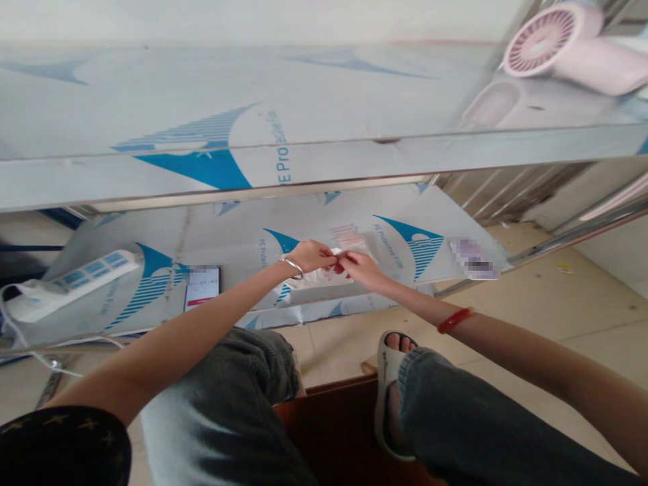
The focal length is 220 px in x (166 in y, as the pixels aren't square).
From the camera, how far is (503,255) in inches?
23.41

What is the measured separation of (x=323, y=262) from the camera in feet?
1.17

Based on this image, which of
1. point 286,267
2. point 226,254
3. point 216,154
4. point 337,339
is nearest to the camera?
point 216,154

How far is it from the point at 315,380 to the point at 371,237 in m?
0.72

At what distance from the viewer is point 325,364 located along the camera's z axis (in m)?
0.82

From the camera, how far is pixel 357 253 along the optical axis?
0.40 metres

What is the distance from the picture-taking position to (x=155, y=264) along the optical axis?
21.56 inches

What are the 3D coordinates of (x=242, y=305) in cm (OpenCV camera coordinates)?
(-10.3, 10.6, 27.1)

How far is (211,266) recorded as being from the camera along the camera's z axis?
0.55 m

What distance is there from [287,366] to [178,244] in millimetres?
507

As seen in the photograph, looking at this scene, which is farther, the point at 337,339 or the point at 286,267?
the point at 337,339

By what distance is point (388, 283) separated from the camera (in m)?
0.34

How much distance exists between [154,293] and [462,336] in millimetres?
615

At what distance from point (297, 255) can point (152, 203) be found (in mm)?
651

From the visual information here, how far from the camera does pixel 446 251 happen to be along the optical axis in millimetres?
610

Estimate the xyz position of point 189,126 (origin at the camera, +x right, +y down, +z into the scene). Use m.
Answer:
(-0.082, -0.095, 0.130)

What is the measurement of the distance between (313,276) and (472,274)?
0.41 m

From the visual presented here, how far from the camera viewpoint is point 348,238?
60.7cm

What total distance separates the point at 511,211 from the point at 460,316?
5.113 ft

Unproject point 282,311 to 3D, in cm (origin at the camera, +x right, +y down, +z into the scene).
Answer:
(-17.1, 37.2, 87.6)

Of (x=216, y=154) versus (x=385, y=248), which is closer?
(x=216, y=154)

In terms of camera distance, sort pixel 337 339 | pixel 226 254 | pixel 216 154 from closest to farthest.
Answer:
pixel 216 154 < pixel 226 254 < pixel 337 339

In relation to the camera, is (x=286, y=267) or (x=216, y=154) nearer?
(x=216, y=154)
